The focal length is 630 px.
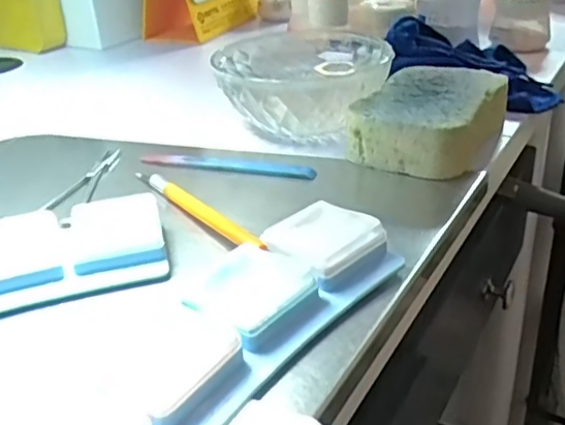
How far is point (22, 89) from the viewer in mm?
583

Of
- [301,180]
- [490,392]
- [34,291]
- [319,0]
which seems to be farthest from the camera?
[490,392]

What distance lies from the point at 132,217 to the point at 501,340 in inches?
23.75

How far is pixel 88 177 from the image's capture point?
386 mm

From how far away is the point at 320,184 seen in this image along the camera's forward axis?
1.226 ft

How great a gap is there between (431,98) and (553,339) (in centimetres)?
57.0

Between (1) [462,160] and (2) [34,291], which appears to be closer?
(2) [34,291]

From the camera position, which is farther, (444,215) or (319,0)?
(319,0)

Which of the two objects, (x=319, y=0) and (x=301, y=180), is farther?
(x=319, y=0)

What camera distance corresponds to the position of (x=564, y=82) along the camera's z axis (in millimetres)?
599

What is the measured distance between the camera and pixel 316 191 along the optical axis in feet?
1.212

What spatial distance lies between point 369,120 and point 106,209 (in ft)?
0.513

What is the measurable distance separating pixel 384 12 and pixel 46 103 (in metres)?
0.311

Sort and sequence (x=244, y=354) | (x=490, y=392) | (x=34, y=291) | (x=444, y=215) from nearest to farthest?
(x=244, y=354), (x=34, y=291), (x=444, y=215), (x=490, y=392)

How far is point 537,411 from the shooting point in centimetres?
75.5

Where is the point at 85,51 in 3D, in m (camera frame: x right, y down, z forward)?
(-0.209, -0.171, 0.672)

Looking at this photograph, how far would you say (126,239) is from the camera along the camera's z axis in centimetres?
29.9

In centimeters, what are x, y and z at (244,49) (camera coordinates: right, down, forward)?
(-2.9, -12.2, 47.1)

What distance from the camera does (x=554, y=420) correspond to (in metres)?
0.751

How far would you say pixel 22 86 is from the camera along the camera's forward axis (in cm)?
58.5

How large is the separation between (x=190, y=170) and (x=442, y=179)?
151 millimetres

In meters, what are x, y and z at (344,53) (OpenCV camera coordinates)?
(0.047, -0.119, 0.470)

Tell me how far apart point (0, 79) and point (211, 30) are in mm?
220
